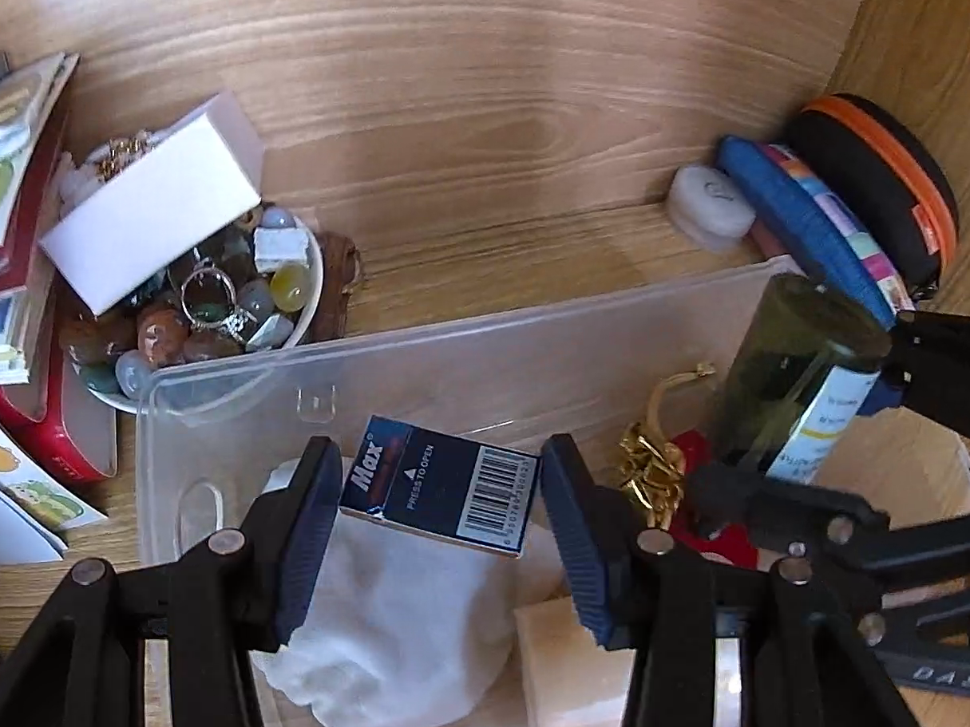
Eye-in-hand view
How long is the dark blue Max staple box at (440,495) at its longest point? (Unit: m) 0.045 m
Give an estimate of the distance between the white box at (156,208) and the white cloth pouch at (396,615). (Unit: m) 0.133 m
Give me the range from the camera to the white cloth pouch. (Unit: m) 0.113 m
